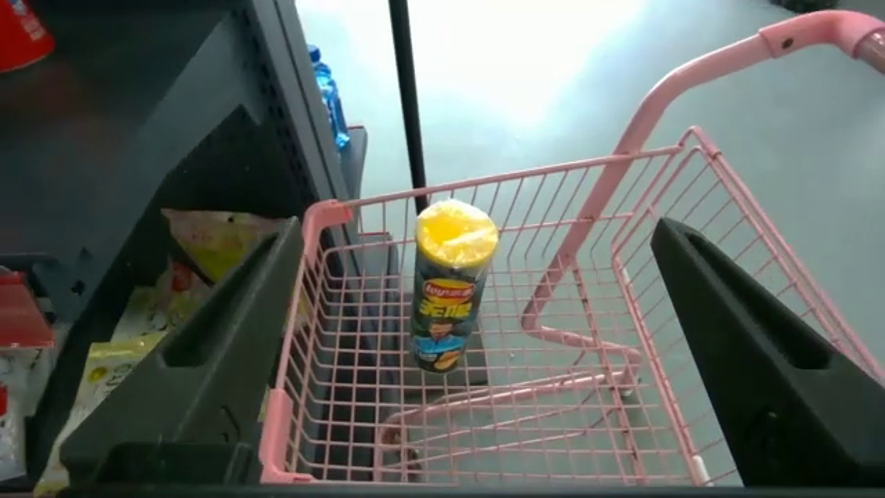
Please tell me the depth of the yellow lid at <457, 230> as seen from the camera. 34.7 centimetres.
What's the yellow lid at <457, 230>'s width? Approximately 6.2 centimetres.
